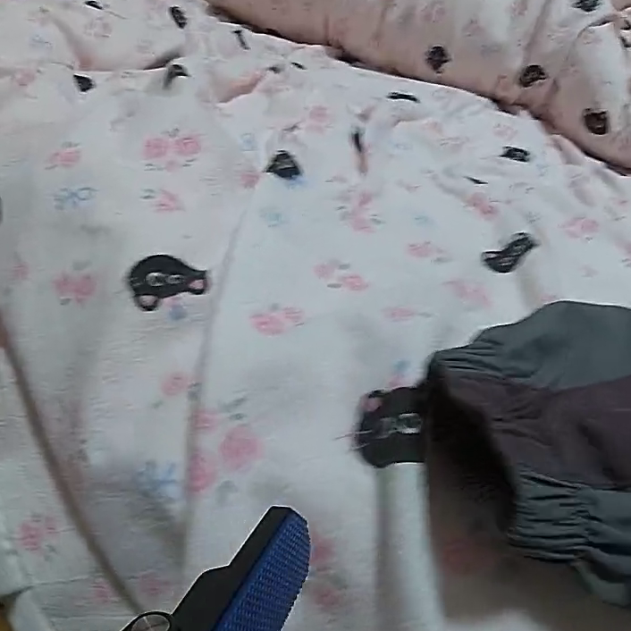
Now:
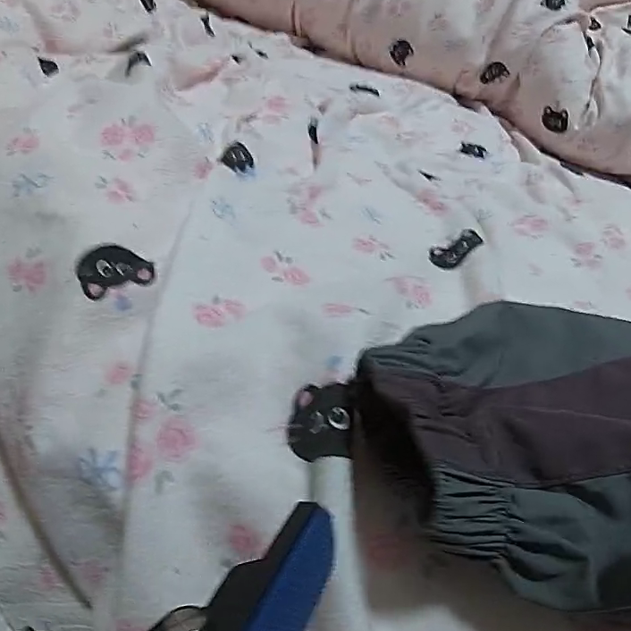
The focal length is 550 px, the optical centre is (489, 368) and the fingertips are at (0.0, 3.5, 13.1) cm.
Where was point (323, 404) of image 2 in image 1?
[391, 409]
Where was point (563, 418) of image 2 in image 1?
out of view
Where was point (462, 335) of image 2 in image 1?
[530, 336]
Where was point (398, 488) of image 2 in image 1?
[472, 492]
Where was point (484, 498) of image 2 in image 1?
[564, 500]
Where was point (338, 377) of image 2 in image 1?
[405, 382]
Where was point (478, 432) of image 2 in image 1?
[552, 433]
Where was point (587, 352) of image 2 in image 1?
out of view
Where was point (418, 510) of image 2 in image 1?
[497, 514]
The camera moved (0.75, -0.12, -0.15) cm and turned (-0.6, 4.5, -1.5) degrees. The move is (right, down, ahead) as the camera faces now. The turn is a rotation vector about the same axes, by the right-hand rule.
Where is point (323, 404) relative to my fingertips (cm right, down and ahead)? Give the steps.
In image 1: (391, 409)
Lens distortion: too large to triangulate
Depth ≈ 15.2 cm
Right of the camera ≈ -4.8 cm
Down from the camera ≈ 1.0 cm
Offset = (right, down, depth) - fingertips = (-4.8, 1.0, 15.2) - (0.0, 3.5, 13.1) = (-4.8, -2.5, 2.1) cm
If I closed now, would that point be between the fingertips? no
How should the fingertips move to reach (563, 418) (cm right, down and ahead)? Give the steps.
In image 1: out of view, so can't triangulate
Depth ≈ 14.7 cm
Right of the camera = (x - centre x) × depth / focal length = (563 - 489) × 14.7 / 550 = 2.0 cm
Down from the camera = (y - centre y) × depth / focal length = (418 - 368) × 14.7 / 550 = 1.3 cm
Offset = (right, down, depth) - fingertips = (2.0, 1.3, 14.7) - (0.0, 3.5, 13.1) = (2.0, -2.2, 1.6) cm
If I closed now, would that point be between the fingertips? no
